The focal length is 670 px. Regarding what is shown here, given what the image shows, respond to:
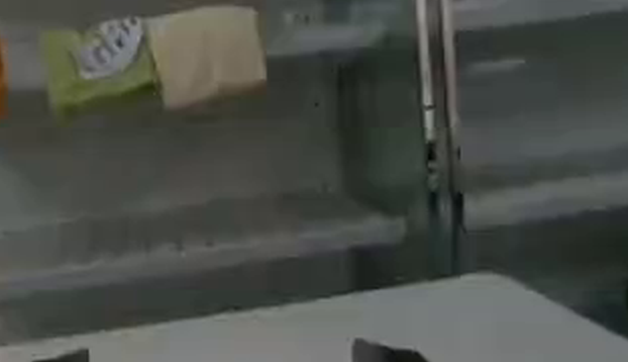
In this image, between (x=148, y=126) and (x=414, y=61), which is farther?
(x=148, y=126)

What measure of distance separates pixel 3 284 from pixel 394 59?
2.723 ft

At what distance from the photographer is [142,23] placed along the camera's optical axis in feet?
3.782

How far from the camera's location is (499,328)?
581 mm

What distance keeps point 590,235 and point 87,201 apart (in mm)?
1213

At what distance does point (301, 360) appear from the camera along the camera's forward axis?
1.776ft

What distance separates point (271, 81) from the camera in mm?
1566

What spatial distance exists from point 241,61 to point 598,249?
1.056 meters

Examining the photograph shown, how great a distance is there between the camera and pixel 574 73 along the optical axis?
1.723 meters

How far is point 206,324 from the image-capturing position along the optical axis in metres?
0.644

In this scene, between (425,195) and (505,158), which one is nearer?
(425,195)

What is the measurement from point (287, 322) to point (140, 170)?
984 millimetres

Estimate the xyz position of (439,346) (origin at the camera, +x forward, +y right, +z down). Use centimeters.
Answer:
(55.1, 9.8, 13.3)

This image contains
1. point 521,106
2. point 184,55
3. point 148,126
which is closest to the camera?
point 184,55

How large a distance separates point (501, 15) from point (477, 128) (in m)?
0.427

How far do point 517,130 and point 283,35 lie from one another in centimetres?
74.4

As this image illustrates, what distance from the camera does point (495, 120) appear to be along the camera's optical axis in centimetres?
168.9

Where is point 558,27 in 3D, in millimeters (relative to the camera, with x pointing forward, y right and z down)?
(1696, 561, -356)

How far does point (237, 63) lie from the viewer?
3.872 feet

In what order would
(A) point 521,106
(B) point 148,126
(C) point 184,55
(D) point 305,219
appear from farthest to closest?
1. (A) point 521,106
2. (B) point 148,126
3. (D) point 305,219
4. (C) point 184,55

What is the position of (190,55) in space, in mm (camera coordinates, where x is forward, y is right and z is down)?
(1159, -217, -217)

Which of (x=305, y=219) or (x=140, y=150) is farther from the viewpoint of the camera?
(x=140, y=150)

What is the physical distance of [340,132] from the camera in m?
1.607
